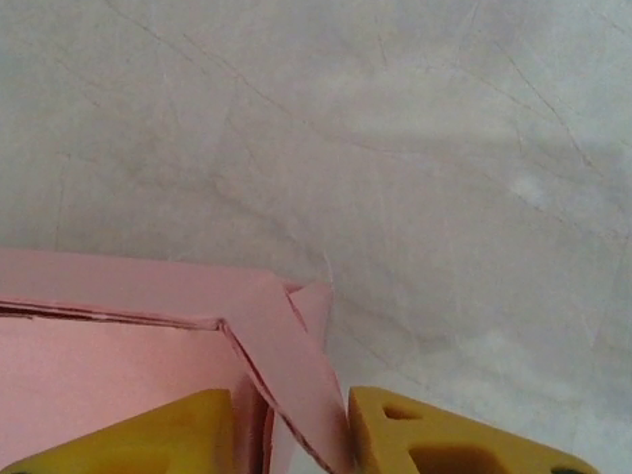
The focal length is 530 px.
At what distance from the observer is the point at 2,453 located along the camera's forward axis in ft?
0.334

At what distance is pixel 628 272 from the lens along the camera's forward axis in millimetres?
190

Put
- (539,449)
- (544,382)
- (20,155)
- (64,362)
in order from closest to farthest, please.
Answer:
(539,449), (64,362), (544,382), (20,155)

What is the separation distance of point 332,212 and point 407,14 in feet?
0.263

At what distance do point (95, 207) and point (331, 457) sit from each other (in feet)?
0.528

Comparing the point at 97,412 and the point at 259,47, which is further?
the point at 259,47

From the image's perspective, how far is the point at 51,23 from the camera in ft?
0.696

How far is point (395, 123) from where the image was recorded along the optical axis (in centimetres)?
19.8

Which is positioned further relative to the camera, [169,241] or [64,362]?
[169,241]

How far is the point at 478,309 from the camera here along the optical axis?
0.193 m

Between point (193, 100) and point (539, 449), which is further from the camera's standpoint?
point (193, 100)

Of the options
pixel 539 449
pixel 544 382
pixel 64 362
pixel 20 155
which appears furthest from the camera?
pixel 20 155

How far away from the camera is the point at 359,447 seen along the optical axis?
8.2 cm

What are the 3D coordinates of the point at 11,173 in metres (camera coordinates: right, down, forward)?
(-0.127, -0.026, 0.211)

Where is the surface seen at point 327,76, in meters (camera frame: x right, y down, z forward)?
(0.004, -0.061, 0.201)

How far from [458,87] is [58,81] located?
6.29 inches

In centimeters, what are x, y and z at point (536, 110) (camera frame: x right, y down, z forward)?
(7.9, -4.6, 19.4)

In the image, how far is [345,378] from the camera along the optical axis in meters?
0.196

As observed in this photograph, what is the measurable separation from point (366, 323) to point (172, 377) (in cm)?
11.3

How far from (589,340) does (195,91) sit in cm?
17.1

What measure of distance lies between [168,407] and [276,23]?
0.164m

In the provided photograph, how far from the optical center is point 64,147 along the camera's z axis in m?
0.209

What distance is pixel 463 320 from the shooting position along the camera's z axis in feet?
0.635
